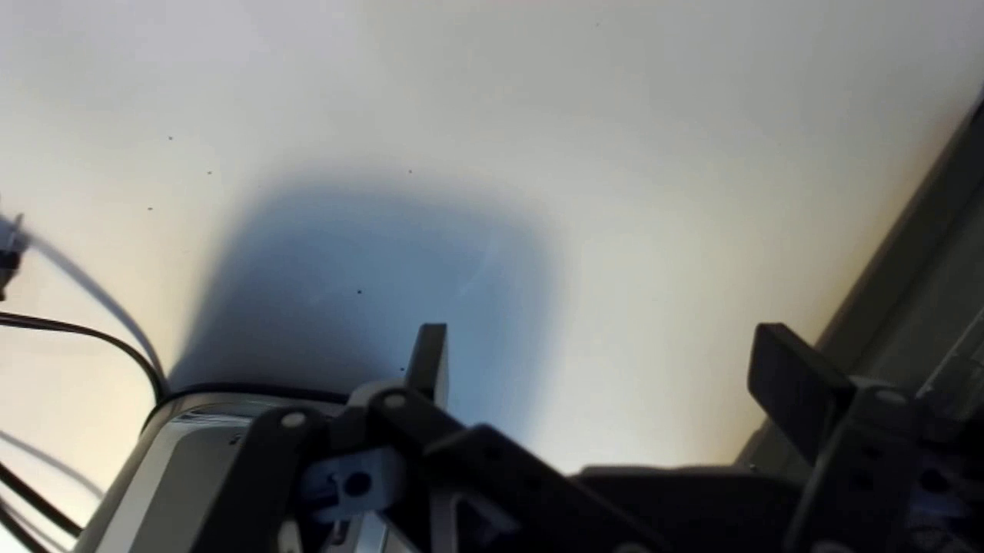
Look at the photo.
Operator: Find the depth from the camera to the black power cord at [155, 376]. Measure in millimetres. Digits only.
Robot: 360
